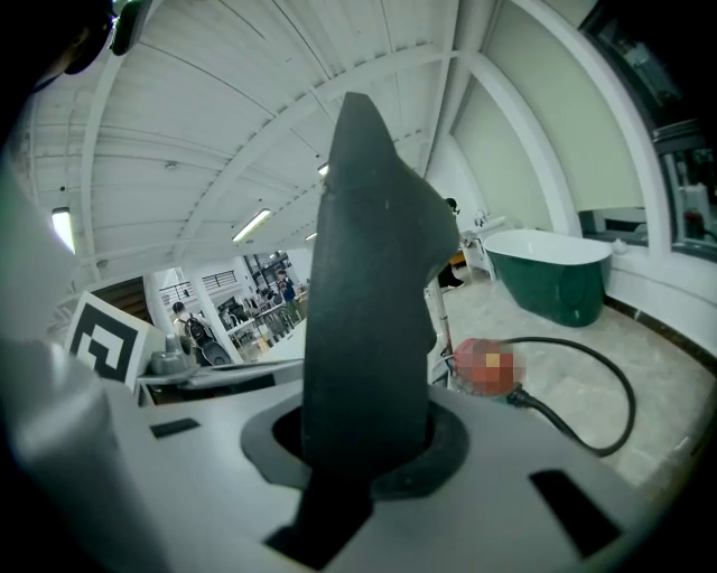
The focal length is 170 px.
(1) Which one is more in the foreground, the point at (259, 198) or the point at (348, 303)?
Solution: That would be the point at (348, 303).
(2) Which one is more in the foreground, the point at (500, 310) or the point at (510, 227)?
Solution: That would be the point at (500, 310).
(3) Which one is more in the foreground, the point at (299, 198) or the point at (304, 262)?
Solution: That would be the point at (299, 198).
